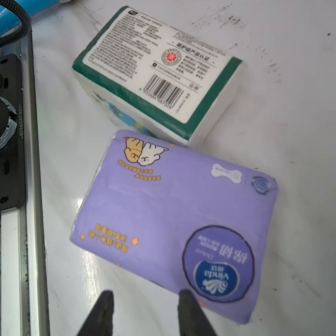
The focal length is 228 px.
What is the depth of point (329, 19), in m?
0.259
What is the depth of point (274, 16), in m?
0.271
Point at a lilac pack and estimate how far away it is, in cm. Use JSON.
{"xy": [175, 212], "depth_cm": 16.3}
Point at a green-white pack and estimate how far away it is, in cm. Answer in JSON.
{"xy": [158, 72], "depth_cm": 20.0}
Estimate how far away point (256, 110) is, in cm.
24.0
